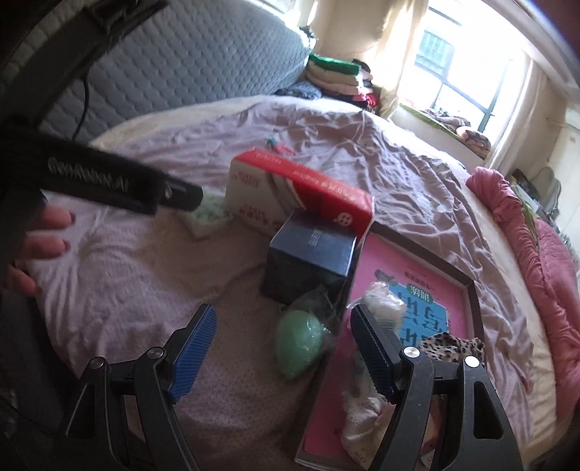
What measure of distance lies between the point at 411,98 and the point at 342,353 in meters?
3.67

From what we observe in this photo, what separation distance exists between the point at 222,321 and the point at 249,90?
111.6 cm

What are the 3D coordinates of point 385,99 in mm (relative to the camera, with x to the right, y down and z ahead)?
(1105, -1652, 1902)

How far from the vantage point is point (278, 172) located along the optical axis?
0.792ft

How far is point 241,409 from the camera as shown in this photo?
0.14 m

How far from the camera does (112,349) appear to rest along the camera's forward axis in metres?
0.14

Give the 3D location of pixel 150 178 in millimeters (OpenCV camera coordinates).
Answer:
(-54, -28, 74)

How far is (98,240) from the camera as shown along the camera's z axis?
201 mm

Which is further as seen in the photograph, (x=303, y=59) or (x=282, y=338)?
(x=303, y=59)

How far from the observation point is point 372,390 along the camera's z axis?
131 millimetres

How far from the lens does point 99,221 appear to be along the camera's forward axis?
222mm

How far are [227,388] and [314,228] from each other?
0.550 ft

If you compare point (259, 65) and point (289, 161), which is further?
point (259, 65)

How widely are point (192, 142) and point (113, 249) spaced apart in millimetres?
299

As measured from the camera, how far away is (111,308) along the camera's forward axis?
0.16 metres

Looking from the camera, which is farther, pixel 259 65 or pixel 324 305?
pixel 259 65

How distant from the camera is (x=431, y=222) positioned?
44.9 centimetres

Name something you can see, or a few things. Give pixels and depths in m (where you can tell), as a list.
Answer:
- pink tray (471, 290): 0.270 m
- wrapped tissue pack (384, 308): 0.134 m
- small plush doll (363, 428): 0.115 m
- grey padded headboard (181, 62)
- leopard-print scrunchie (453, 344): 0.151 m
